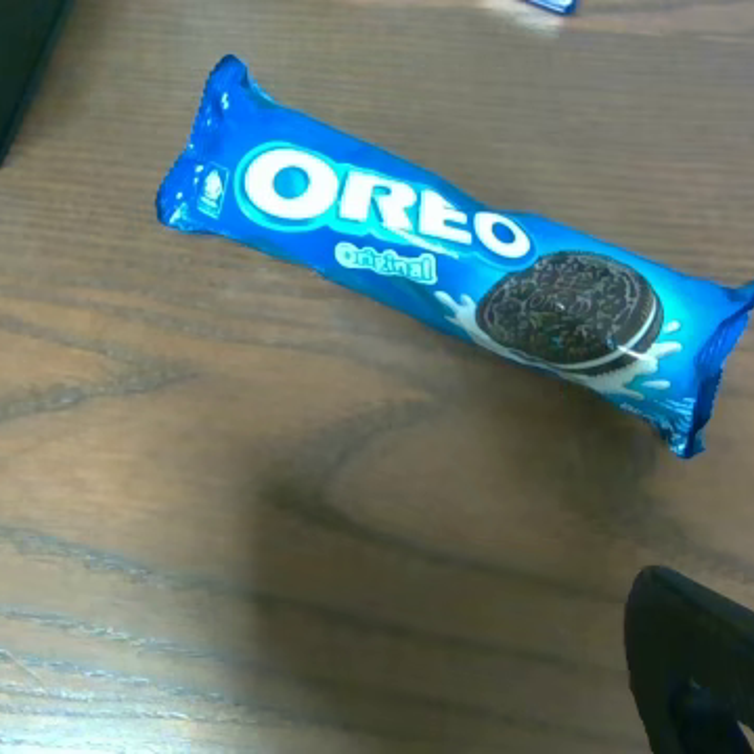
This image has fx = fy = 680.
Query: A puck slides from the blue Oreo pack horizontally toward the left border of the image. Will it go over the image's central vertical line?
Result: yes
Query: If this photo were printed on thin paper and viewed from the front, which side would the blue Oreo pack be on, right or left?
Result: right
